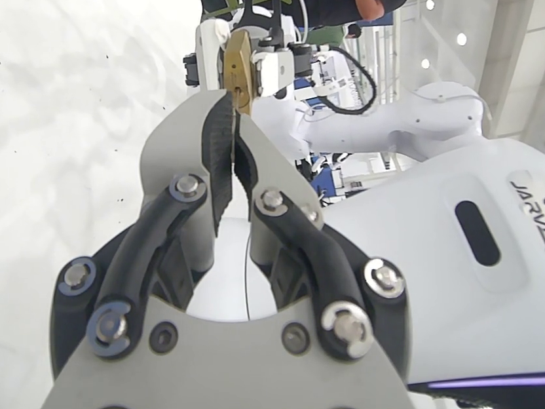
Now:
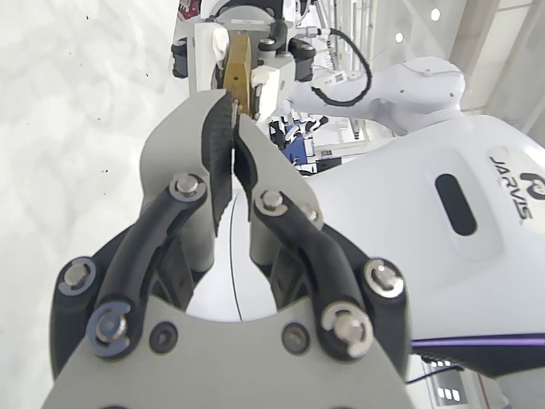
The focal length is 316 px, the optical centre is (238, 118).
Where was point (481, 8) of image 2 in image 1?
[508, 30]
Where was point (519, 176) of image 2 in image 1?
[542, 201]
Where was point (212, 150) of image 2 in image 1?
on the gripper
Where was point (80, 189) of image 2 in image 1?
[95, 217]
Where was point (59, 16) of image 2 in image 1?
[81, 57]
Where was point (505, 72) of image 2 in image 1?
[541, 94]
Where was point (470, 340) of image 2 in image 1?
[500, 380]
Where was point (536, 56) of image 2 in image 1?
out of view
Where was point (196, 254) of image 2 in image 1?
on the gripper
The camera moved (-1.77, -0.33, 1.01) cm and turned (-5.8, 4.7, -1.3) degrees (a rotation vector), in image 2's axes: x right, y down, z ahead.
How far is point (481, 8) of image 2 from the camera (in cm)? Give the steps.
In image 1: (508, 30)
Lens distortion: too large to triangulate
Depth ≈ 382.0 cm
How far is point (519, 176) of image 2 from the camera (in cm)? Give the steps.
In image 1: (542, 201)
Lens distortion: too large to triangulate
Depth ≈ 31.2 cm
